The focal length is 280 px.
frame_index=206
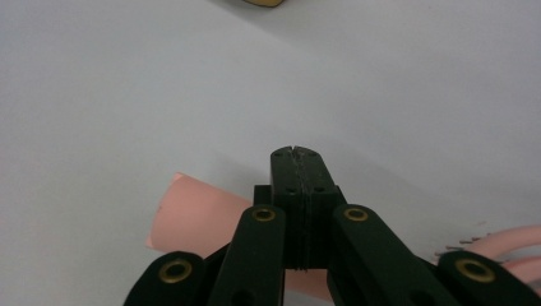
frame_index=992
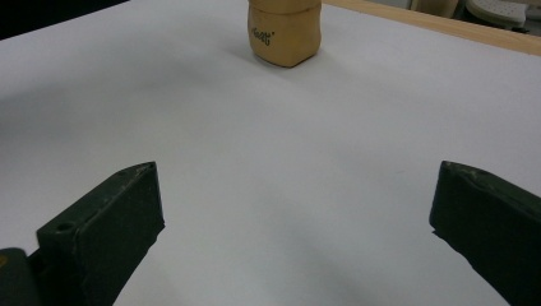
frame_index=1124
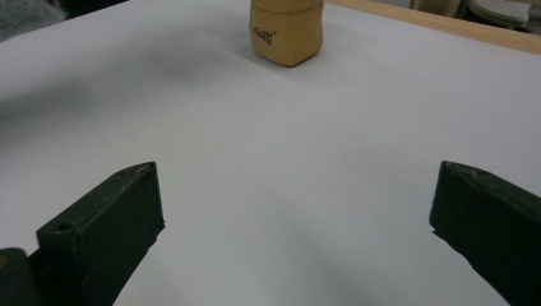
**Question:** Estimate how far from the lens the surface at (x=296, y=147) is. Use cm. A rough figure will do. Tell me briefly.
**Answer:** That's 22 cm.

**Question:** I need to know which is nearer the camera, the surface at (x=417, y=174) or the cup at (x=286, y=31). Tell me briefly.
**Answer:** Looks like the surface at (x=417, y=174).

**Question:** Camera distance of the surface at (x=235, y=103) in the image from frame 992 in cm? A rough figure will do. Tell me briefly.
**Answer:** Close to 27 cm.

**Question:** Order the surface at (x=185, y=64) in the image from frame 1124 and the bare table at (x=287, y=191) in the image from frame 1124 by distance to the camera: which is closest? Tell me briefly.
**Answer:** I'd say the bare table at (x=287, y=191) in the image from frame 1124.

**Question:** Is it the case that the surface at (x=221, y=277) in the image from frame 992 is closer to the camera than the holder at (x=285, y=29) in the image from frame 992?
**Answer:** Yes.

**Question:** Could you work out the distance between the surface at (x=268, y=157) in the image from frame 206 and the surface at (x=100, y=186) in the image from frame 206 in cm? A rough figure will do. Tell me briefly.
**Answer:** Best guess: 9 cm.

